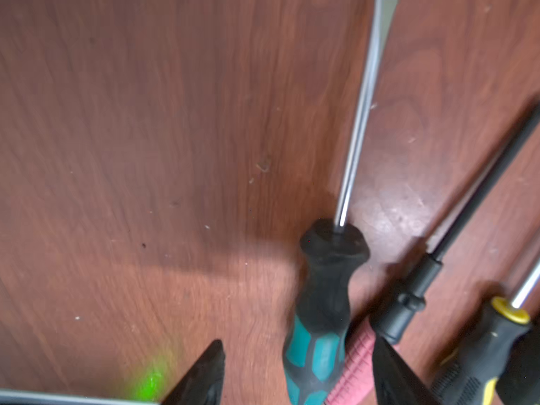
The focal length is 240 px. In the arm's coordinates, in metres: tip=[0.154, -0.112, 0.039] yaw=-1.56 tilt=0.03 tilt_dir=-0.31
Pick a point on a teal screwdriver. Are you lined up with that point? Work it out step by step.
Teal screwdriver: at (315, 346)
Where the gripper would land: (301, 329)
Gap right in the image ≈ 0.005 m
Gap up in the image ≈ -0.006 m
Image right, in the arm's axes = (cos(yaw), sin(yaw)) = (cos(-1.56), sin(-1.56)) = (0.011, -1.000)
Image up, in the arm's axes = (-sin(yaw), cos(yaw)) = (1.000, 0.011)
Move = gap right × image right + gap up × image up = 0.005 × (0.011, -1.000) + (-0.006) × (1.000, 0.011) = (-0.006, -0.005) m
New position = tip + move = (0.154, -0.112) + (-0.006, -0.005) = (0.148, -0.117) m
Length of the move = √((-0.006)² + (-0.005)²) = 0.008 m
Lined up (within 0.02 m)? 0.008 < 0.02, so yes
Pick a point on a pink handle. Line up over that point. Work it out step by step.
Pink handle: at (351, 376)
Where the gripper would land: (301, 329)
Gap right in the image ≈ 0.026 m
Gap up in the image ≈ -0.040 m
Image right, in the arm's axes = (cos(yaw), sin(yaw)) = (cos(-1.56), sin(-1.56)) = (0.011, -1.000)
Image up, in the arm's axes = (-sin(yaw), cos(yaw)) = (1.000, 0.011)
Move = gap right × image right + gap up × image up = 0.026 × (0.011, -1.000) + (-0.040) × (1.000, 0.011) = (-0.040, -0.026) m
New position = tip + move = (0.154, -0.112) + (-0.040, -0.026) = (0.114, -0.138) m
Length of the move = √((-0.040)² + (-0.026)²) = 0.048 m
Lined up already (within 0.02 m)? 0.048 ≥ 0.02, so no
